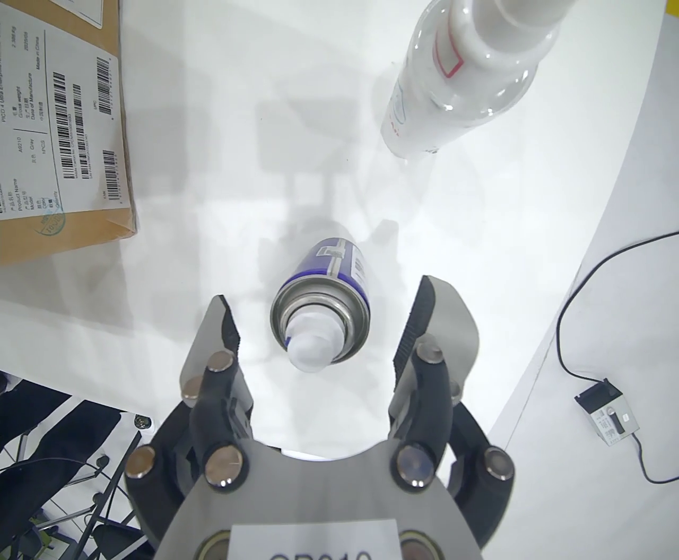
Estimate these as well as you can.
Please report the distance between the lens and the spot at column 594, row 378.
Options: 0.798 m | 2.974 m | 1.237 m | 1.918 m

0.798 m

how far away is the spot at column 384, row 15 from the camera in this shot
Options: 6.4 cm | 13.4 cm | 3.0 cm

13.4 cm

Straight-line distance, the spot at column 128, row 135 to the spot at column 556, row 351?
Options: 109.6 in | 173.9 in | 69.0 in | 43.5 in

43.5 in

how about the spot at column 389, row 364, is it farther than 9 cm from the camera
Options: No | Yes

Yes

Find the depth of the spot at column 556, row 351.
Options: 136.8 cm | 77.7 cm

77.7 cm

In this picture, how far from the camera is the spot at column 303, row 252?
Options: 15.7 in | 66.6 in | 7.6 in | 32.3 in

7.6 in

